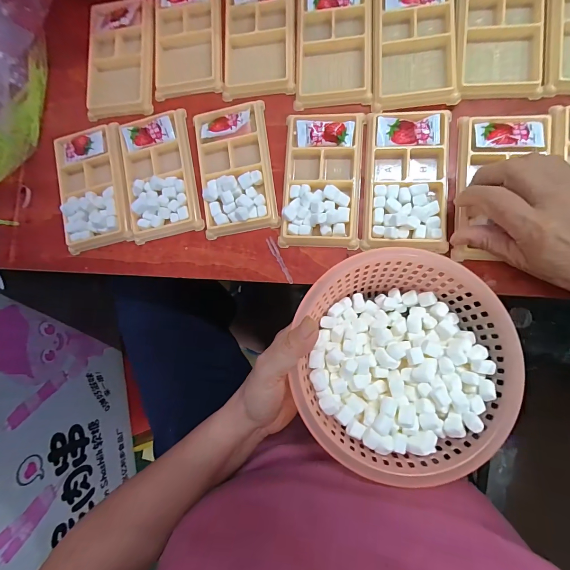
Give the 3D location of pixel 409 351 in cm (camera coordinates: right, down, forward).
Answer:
(10.6, 5.6, 25.7)

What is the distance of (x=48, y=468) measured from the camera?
1.494ft

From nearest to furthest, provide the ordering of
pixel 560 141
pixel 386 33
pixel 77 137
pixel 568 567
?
1. pixel 560 141
2. pixel 386 33
3. pixel 77 137
4. pixel 568 567

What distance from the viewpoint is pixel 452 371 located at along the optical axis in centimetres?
24.8

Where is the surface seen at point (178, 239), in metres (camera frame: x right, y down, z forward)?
(-0.115, -0.050, 0.341)

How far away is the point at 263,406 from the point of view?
24.2cm

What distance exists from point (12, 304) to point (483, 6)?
2.229ft

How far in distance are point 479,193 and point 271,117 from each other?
220 mm

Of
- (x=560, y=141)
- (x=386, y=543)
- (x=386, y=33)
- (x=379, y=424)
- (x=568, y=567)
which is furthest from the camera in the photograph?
(x=568, y=567)

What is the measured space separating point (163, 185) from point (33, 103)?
0.660 ft

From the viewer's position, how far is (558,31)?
0.913ft

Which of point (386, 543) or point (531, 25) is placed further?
point (531, 25)

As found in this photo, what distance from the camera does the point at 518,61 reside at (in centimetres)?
28.9

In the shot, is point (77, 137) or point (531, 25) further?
point (77, 137)

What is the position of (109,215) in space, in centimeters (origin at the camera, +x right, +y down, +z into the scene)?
(-19.0, -7.6, 34.4)

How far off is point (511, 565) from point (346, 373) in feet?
0.47

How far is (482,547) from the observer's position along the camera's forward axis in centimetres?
18.3

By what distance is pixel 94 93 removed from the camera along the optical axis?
0.36 m

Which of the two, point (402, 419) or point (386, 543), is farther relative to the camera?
point (402, 419)

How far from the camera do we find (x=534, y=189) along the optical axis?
0.22 m

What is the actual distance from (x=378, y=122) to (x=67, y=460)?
2.080 feet

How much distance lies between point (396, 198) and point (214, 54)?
252 millimetres

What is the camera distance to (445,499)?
0.21 metres
